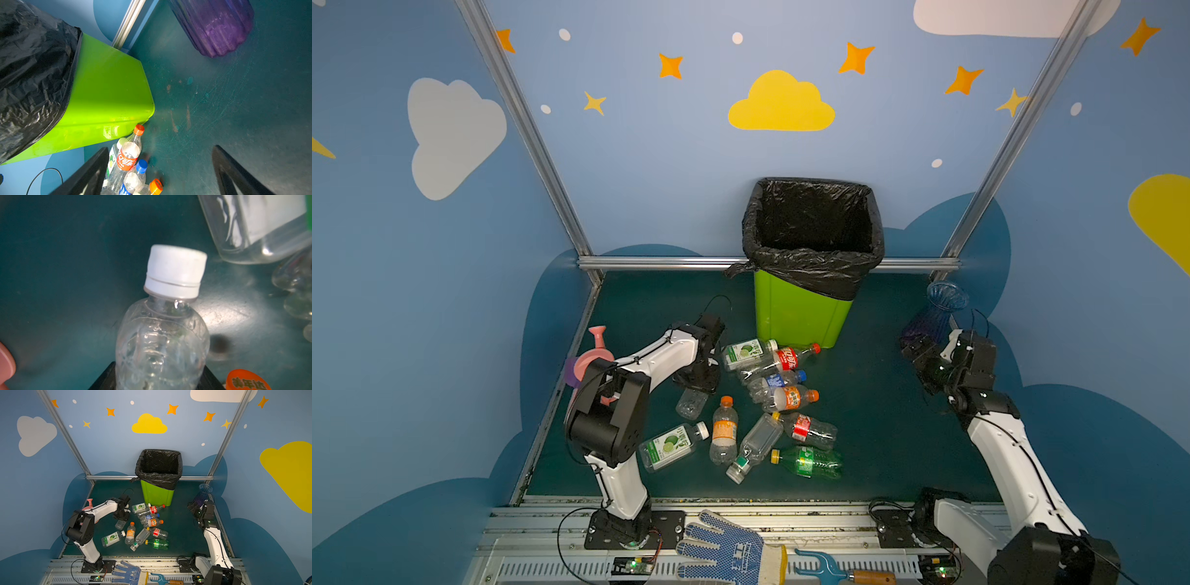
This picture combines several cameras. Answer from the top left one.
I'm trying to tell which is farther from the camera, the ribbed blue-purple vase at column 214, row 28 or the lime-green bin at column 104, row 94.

the lime-green bin

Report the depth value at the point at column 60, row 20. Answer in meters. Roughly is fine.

0.24 m

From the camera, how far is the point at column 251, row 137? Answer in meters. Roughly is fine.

0.18 m

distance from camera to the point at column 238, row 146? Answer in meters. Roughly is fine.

0.19 m

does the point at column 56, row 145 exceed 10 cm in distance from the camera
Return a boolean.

true

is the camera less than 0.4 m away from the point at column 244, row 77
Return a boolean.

true

